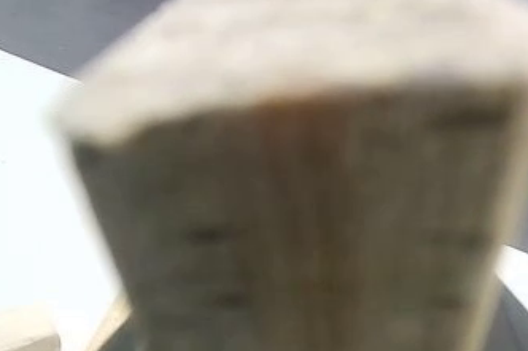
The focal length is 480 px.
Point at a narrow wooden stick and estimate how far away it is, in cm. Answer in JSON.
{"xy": [309, 145], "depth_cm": 4.1}
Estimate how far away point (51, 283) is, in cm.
32.4
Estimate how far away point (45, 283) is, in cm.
32.4
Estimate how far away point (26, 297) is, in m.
0.311
